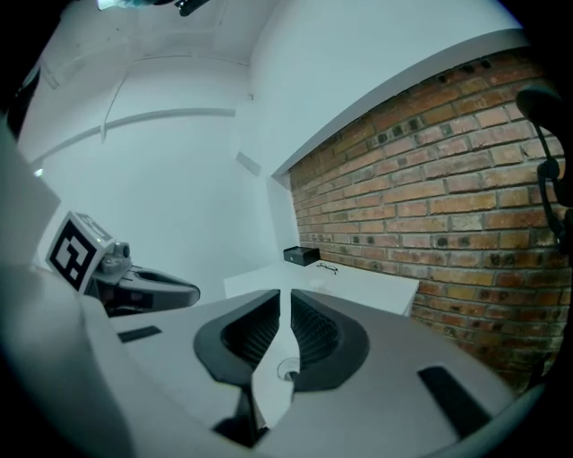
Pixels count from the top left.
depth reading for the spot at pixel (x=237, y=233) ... 97.9 cm
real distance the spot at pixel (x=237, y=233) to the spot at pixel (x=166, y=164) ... 76.1 cm
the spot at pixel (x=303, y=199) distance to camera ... 93.4 cm
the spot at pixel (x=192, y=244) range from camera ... 83.1 cm
